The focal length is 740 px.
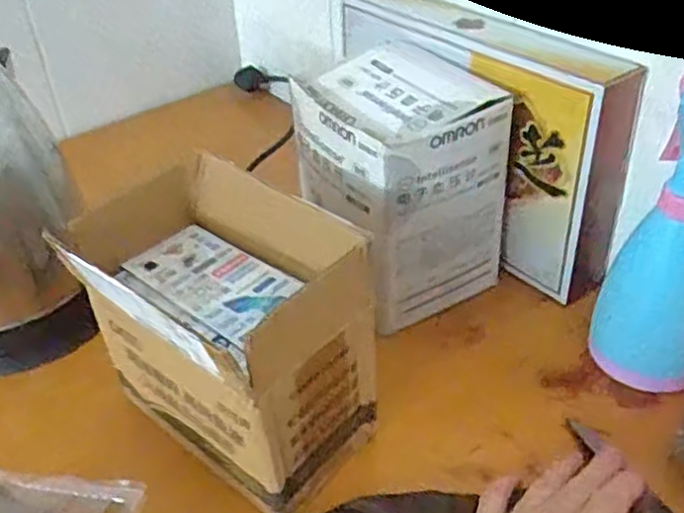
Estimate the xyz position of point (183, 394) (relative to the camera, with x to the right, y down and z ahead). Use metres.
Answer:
(-0.100, 0.087, 0.461)

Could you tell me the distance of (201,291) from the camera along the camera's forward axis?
0.476 m

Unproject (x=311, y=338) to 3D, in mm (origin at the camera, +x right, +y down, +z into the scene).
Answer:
(-17, 46, 411)

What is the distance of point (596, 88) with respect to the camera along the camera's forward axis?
0.490 metres

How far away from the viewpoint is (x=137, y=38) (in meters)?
0.957

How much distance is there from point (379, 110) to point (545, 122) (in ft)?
0.393

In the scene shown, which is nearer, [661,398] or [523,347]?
[661,398]

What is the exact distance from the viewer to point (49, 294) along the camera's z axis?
2.020 ft

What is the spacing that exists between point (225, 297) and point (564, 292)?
28.3 centimetres

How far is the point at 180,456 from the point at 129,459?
0.041 m

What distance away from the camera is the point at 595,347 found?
55.5cm

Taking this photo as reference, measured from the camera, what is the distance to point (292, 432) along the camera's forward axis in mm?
432

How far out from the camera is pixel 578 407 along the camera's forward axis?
1.721 ft

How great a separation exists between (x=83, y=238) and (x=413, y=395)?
0.253 meters

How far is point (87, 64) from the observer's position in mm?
927

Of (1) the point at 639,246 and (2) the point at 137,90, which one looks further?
(2) the point at 137,90

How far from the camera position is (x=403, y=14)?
616 mm

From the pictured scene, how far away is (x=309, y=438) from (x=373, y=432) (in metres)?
0.066

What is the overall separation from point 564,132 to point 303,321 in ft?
0.826

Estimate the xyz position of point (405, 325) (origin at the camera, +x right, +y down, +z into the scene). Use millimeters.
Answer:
(51, 55, 589)

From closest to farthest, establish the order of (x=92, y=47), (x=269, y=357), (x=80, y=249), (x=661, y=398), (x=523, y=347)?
(x=269, y=357) < (x=80, y=249) < (x=661, y=398) < (x=523, y=347) < (x=92, y=47)

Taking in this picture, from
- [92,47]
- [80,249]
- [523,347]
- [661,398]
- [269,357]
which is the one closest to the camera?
[269,357]
